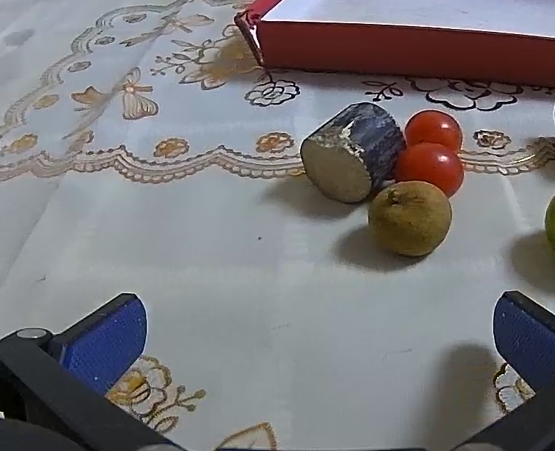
which farther point (114, 290) or point (375, 424) - Point (114, 290).
point (80, 125) z-depth - 305 millimeters.
point (15, 401) z distance from camera - 91 millimeters.
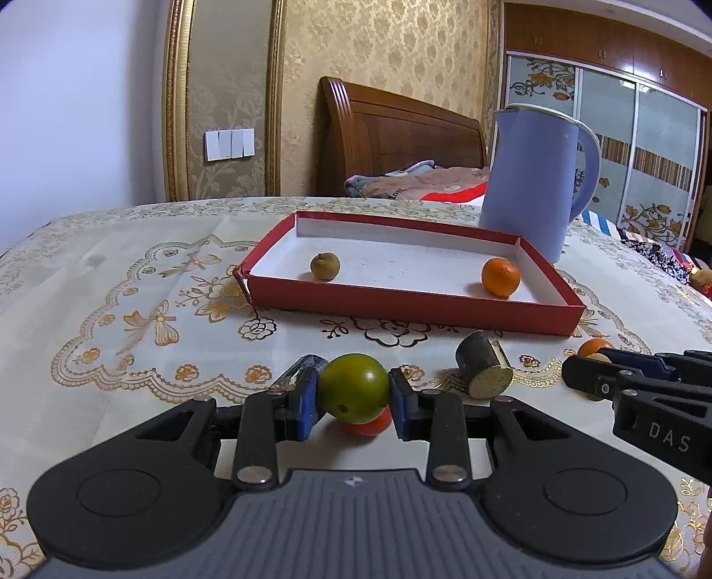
which farther point (545, 311) or point (372, 374) - Point (545, 311).
point (550, 310) z-depth - 266 millimeters.
point (464, 312) z distance from camera - 275 millimeters.
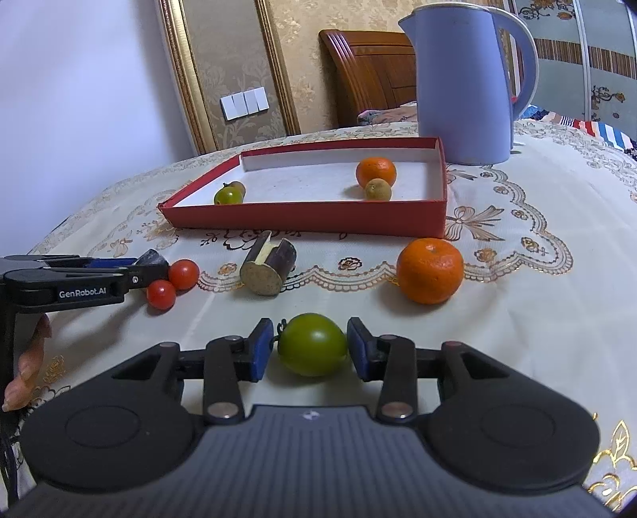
which farther point (254, 49) or point (352, 231) - Point (254, 49).
point (559, 266) z-depth - 168 millimeters.
point (317, 220) z distance from camera - 265 millimeters.
